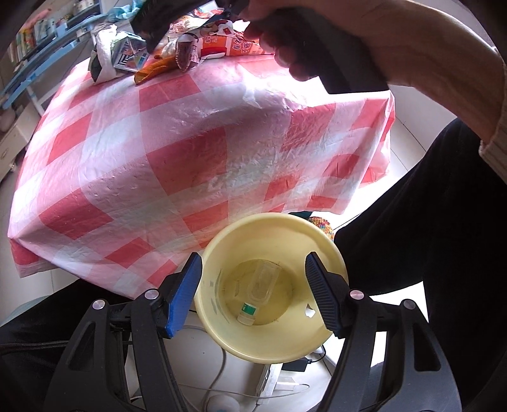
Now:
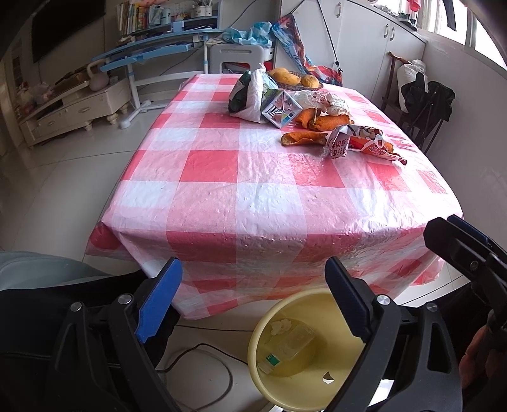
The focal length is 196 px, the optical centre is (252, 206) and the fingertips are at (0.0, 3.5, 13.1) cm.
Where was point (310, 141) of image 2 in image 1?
[164, 68]
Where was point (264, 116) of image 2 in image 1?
[118, 69]
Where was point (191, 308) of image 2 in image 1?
[131, 287]
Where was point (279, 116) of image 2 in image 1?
[131, 61]
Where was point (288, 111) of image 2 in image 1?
[140, 52]
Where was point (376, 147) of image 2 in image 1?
[238, 42]
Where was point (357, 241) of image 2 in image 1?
[223, 140]
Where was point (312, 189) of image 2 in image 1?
[156, 108]
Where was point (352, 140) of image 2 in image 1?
[209, 47]
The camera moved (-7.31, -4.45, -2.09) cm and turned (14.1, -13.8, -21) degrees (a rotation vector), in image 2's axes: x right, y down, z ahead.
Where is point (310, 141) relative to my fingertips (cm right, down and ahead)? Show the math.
Match in image 1: (164, 68)
Lens distortion: too large to triangulate
Depth by eye ≈ 23.0 cm
Right of the camera ≈ 7.3 cm
Down from the camera ≈ -8.1 cm
Offset = (right, down, depth) - fingertips = (7.3, -8.1, 23.0) - (0.0, 3.5, 13.1) = (7.3, -11.6, 9.9) cm
If I closed now, would that point be between the fingertips? no
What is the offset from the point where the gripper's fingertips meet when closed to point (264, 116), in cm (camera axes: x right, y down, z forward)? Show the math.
Match in image 1: (118, 69)
Lens distortion: too large to triangulate
Depth by eye ≈ 24.6 cm
Right of the camera ≈ 1.7 cm
Down from the camera ≈ -12.1 cm
Offset = (right, down, depth) - fingertips = (1.7, -12.1, 24.6) - (0.0, 3.5, 13.1) = (1.7, -15.6, 11.5) cm
If I closed now, would that point be between the fingertips? no
